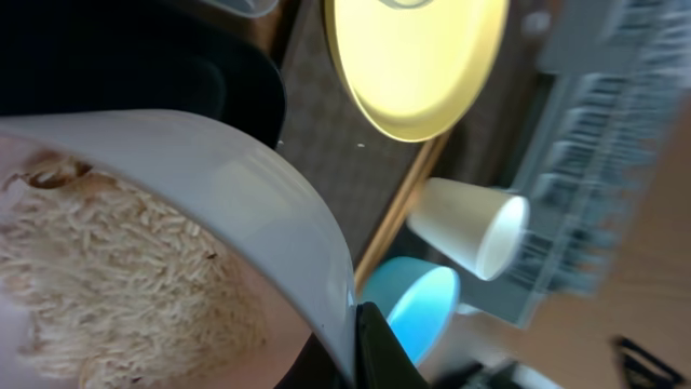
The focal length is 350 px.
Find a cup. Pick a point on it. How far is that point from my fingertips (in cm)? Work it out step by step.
Where the fingertips would meet: pixel (344, 319), depth: about 9.5 cm
Cup: pixel (469, 217), depth: about 28.1 cm
Forward = object depth - fingertip depth = 28.1 - 9.5 = 18.6 cm
Right of the fingertips: about 9.8 cm
Down from the fingertips: about -1.6 cm
Total distance = sqrt(forward^2 + right^2 + down^2) = sqrt(18.6^2 + 9.8^2 + (-1.6)^2) = 21.1 cm
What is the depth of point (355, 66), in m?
0.227
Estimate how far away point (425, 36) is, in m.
0.263
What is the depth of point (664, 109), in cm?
68.3
